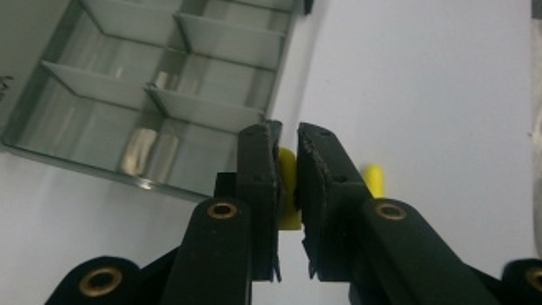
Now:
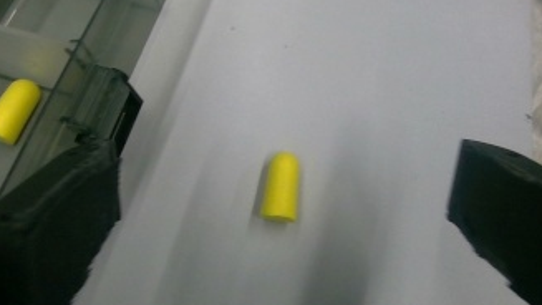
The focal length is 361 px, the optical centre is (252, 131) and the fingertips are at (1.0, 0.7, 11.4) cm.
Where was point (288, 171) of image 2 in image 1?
[378, 176]
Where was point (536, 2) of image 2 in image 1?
[539, 34]
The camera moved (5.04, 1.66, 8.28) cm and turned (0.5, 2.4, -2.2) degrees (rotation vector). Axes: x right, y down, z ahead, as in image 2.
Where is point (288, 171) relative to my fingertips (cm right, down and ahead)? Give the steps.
Match in image 1: (378, 176)
Lens distortion: small
With the camera's turn undone = (378, 176) rotated by (-0.5, -2.4, 2.2) degrees = (360, 183)
Shift in x = 360 - 288 = 72 px
Pixels from centre = 360 - 252 = 108 px
Depth = (focal length · move right - pixels from centre · move ahead) / shift = (361 · 5.04 - 108 · 8.28) / 72 = (1819.44 - 894.24) / 72 = 925.2 / 72 = 12.9 cm
Right of the camera = (x - centre x) · depth / focal length = (288 - 252) · 12.9 / 361 = 1.3 cm
Down from the camera = (y - centre y) · depth / focal length = (171 - 131) · 12.9 / 361 = 1.4 cm
Offset = (right, down, depth) - fingertips = (1.3, 1.4, 12.9) - (1.0, 0.7, 11.4) = (0.3, 0.7, 1.5) cm
Between the fingers? maybe
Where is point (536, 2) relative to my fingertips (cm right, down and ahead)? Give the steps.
Match in image 1: (539, 34)
Lens distortion: small
With the camera's turn undone = (539, 34) rotated by (-0.5, -2.4, 2.2) degrees = (518, 51)
Shift in y = 51 - 2 = 49 px
Pixels from centre = 51 - 131 = -80 px
Depth = (focal length · move down - pixels from centre · move ahead) / shift = (361 · 1.66 - (-80) · 8.28) / 49 = (599.26 - (-662.4)) / 49 = 1261.66 / 49 = 25.7 cm
Right of the camera ≈ 20.5 cm
Down from the camera ≈ -9.3 cm
Offset = (right, down, depth) - fingertips = (20.5, -9.3, 25.7) - (1.0, 0.7, 11.4) = (19.5, -10.0, 14.3) cm
Between the fingers? no
